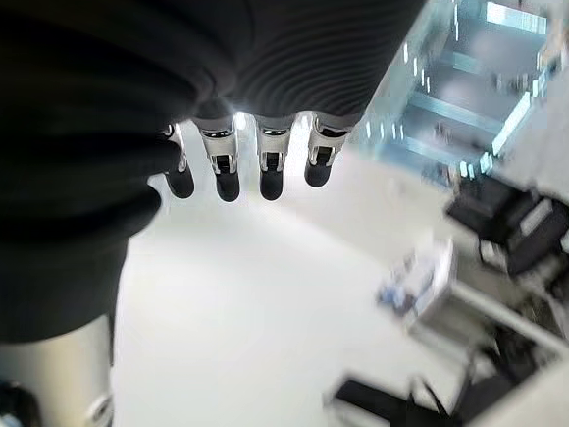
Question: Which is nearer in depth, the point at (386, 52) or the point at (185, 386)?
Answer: The point at (386, 52)

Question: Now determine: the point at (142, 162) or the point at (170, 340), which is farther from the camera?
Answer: The point at (170, 340)

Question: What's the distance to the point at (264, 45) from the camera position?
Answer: 6.8 centimetres

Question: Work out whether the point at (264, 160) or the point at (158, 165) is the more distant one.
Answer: The point at (264, 160)

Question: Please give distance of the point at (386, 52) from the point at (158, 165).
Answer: 6.1 centimetres

